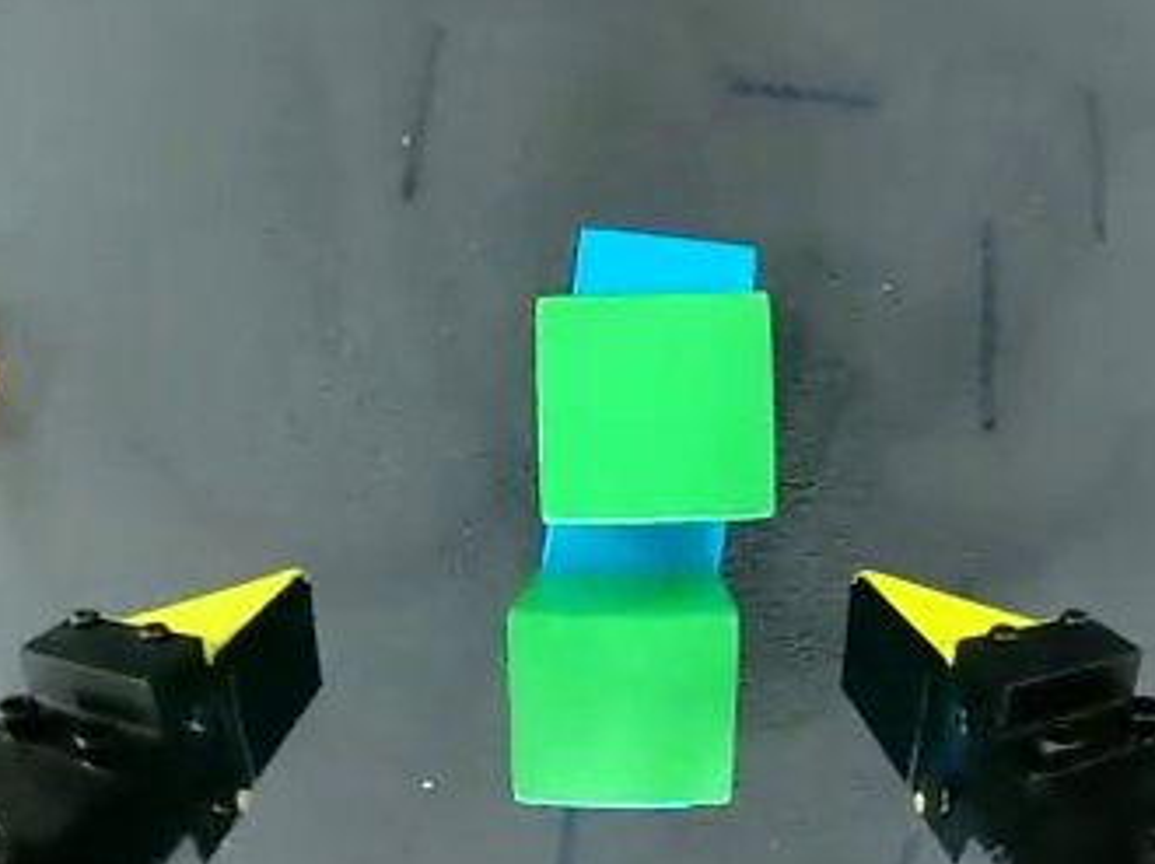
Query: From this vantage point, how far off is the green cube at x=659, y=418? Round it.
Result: Roughly 9 cm from the viewpoint.
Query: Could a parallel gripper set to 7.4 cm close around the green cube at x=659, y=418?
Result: yep
